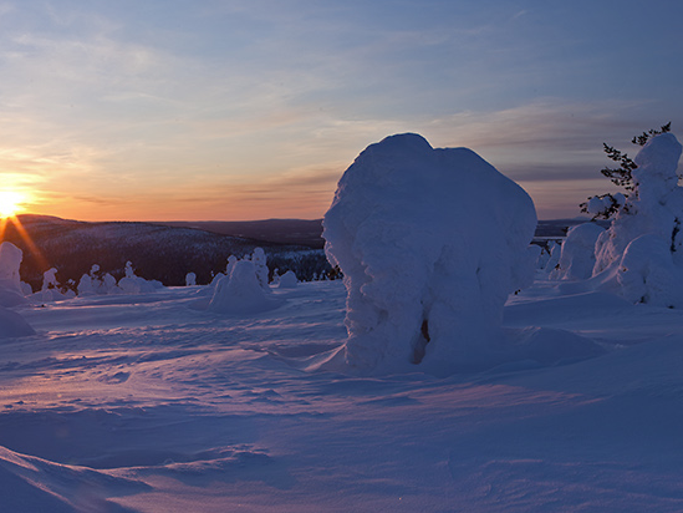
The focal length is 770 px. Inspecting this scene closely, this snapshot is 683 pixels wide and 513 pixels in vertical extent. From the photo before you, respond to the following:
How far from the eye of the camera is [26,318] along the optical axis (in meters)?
30.6

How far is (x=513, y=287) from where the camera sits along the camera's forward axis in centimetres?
1566

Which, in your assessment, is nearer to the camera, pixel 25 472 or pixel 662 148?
pixel 25 472

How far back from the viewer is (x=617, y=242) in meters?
29.3

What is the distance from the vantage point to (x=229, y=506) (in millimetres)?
6266

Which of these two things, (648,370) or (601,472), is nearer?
(601,472)

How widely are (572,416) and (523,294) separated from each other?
21.6 metres

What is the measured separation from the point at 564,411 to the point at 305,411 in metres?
3.75

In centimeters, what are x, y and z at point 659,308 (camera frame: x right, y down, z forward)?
(1030, 167, 2375)

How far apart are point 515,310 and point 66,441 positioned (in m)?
17.2

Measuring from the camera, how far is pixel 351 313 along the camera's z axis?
15.1 meters

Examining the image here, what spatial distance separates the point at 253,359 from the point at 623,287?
14160mm

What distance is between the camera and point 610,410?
909 cm

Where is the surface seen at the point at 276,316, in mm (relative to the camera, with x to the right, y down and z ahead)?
(-2125, 2236, 27919)

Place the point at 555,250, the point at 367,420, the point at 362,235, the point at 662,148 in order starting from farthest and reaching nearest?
the point at 555,250 > the point at 662,148 > the point at 362,235 > the point at 367,420

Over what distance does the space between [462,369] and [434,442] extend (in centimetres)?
571

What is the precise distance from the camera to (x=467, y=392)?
1165 centimetres

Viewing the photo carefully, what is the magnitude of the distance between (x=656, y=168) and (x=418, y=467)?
74.1 ft

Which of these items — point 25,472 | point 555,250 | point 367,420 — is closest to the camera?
point 25,472

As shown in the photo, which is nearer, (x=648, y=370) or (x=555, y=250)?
(x=648, y=370)

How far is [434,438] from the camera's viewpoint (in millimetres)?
8702

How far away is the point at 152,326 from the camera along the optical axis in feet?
87.3

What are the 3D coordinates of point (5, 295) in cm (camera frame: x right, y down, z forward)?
(-1481, 195, 3685)
